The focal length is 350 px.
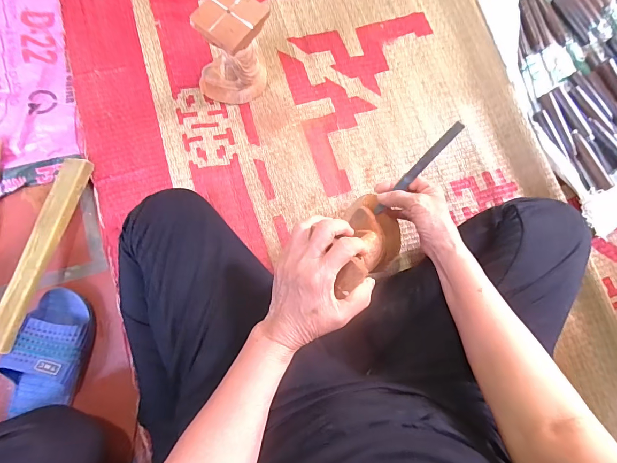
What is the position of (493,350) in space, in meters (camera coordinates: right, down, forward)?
(0.189, 0.120, 0.350)

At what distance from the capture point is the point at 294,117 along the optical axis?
0.585m

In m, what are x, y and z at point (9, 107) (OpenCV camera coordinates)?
(-0.474, -0.199, 0.563)

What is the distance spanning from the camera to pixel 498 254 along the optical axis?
0.433 m

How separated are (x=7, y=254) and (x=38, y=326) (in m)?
0.147

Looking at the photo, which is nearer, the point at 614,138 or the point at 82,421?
the point at 82,421

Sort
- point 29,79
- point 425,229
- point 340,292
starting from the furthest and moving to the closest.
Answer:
point 29,79, point 425,229, point 340,292

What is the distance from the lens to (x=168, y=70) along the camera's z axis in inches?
22.91

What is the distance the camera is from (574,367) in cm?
53.0

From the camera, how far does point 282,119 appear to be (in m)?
0.585

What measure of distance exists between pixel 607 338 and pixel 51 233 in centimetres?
85.3

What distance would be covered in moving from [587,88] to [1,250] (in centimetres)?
100.5

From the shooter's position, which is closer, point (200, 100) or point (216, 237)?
point (216, 237)

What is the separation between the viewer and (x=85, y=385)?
0.521 metres

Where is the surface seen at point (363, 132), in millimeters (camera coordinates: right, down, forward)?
(96, -171, 586)

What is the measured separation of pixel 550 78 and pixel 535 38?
78 millimetres

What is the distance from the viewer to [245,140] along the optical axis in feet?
1.902

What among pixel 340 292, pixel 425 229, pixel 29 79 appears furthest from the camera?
pixel 29 79

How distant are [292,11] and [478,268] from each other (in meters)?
0.540

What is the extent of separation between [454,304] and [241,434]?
0.869 ft

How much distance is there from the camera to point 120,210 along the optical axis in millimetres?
552

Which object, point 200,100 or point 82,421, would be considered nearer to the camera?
point 82,421

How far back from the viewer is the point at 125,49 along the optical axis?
585 mm
